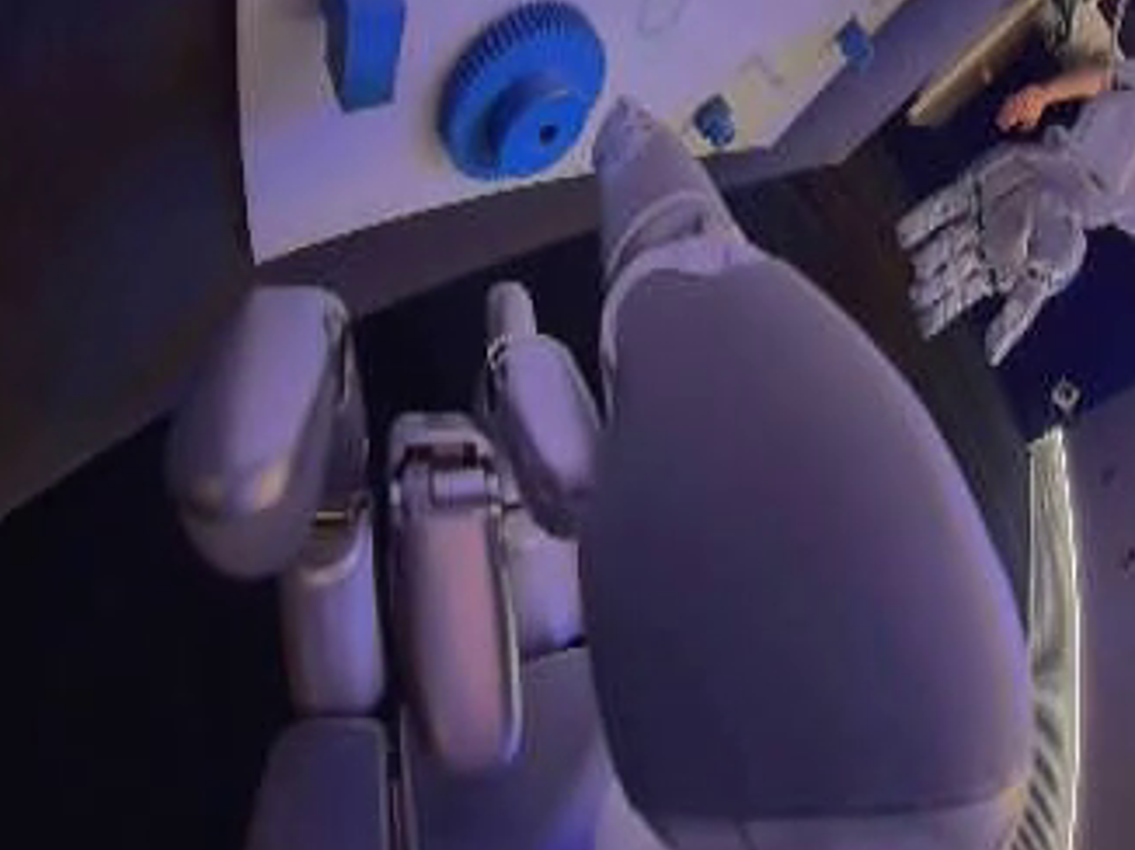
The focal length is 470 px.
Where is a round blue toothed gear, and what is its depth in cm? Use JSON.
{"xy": [527, 88], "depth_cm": 13.0}
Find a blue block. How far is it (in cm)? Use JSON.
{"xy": [363, 5], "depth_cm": 6.8}
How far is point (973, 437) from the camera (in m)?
1.634
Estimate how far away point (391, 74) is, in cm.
8.3
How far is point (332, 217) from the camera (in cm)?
14.0
